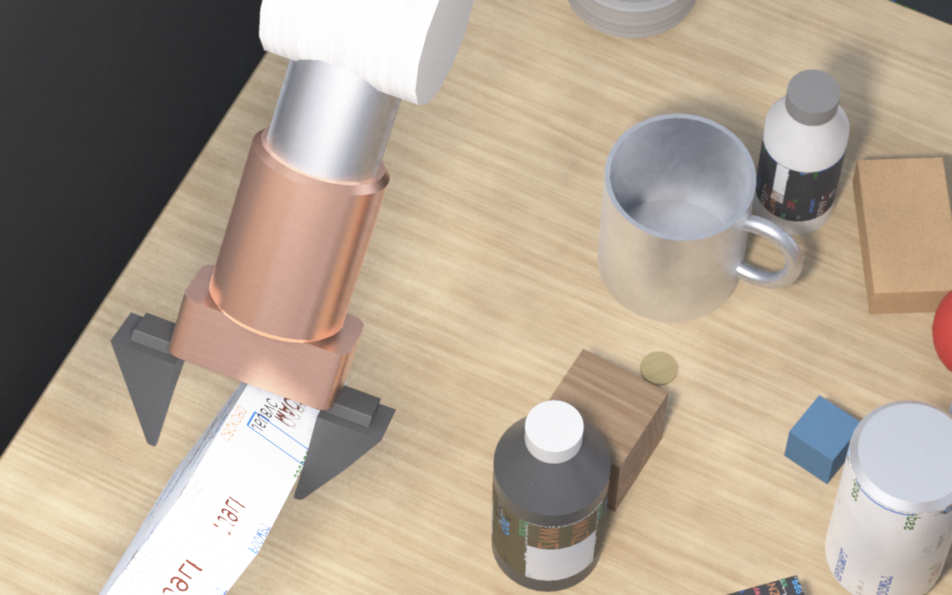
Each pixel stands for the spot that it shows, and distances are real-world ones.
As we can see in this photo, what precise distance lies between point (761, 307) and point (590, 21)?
22.1 centimetres

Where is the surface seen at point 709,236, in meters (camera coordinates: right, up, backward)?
(0.130, 0.034, -1.602)

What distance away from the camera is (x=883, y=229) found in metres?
1.682

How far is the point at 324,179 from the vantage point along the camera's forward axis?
3.918ft

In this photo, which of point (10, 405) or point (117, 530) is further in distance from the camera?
point (10, 405)

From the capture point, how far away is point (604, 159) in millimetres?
1736

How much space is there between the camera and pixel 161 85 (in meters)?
2.008

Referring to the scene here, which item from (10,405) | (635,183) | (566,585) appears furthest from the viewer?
(10,405)

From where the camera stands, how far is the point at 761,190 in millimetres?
1694

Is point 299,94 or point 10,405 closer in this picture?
point 299,94

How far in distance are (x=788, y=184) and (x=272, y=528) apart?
0.357 m

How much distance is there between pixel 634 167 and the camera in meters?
1.674

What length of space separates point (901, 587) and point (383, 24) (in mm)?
557

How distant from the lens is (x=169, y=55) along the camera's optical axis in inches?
78.71

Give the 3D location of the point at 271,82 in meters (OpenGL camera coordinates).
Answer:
(-0.125, 0.132, -1.763)

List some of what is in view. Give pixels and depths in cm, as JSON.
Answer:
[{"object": "box", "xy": [219, 499], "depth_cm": 121.5}]

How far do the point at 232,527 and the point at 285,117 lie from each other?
172mm

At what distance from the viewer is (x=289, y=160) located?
1.196 m
